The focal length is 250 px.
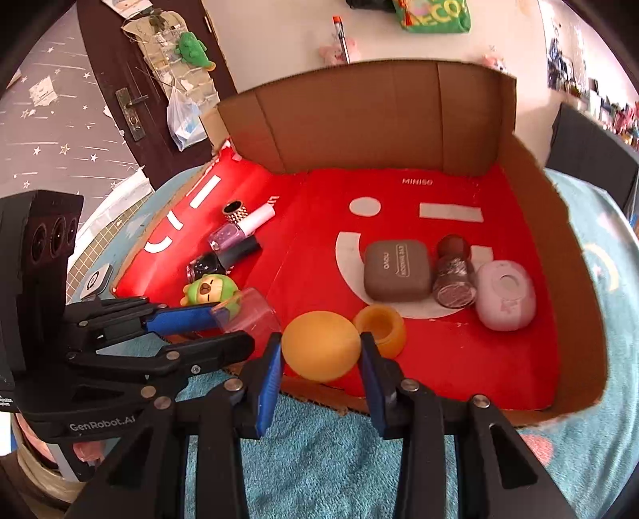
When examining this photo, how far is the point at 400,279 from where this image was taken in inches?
6.13

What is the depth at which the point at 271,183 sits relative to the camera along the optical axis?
0.321 meters

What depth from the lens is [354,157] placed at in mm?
275

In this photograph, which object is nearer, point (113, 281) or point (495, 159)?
point (113, 281)

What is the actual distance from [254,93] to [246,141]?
77mm

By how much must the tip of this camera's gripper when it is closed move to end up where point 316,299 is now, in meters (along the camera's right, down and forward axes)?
(-0.004, -0.020, 0.054)

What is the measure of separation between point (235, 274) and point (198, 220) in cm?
10.2

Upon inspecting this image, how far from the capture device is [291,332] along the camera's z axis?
115 millimetres

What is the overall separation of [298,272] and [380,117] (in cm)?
19.3

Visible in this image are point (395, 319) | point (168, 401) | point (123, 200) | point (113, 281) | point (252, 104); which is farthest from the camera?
point (123, 200)

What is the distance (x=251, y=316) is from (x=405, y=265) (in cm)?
10.7

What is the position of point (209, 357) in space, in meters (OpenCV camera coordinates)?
(-0.056, 0.041, 0.111)

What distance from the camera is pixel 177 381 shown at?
9.0cm

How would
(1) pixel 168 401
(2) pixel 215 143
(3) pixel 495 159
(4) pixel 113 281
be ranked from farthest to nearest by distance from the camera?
(2) pixel 215 143 > (3) pixel 495 159 > (4) pixel 113 281 > (1) pixel 168 401

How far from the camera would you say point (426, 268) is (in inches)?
6.11

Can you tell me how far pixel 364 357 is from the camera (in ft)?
0.340

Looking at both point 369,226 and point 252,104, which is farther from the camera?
point 252,104

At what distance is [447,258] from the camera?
0.150 meters

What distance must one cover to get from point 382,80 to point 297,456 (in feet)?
1.074

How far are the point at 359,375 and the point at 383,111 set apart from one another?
255 millimetres

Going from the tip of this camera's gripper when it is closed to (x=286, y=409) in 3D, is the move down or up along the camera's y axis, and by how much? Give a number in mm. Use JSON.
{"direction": "down", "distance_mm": 49}

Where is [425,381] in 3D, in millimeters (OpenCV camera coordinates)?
(63, 63, 128)

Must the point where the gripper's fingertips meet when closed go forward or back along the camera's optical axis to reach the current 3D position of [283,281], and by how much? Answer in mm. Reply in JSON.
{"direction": "forward", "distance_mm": 72}

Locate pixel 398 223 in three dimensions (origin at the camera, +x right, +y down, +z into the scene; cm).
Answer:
(7.3, -5.0, 21.7)

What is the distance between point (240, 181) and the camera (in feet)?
0.990

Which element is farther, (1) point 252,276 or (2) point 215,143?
(2) point 215,143

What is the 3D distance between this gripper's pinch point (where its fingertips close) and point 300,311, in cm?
5.5
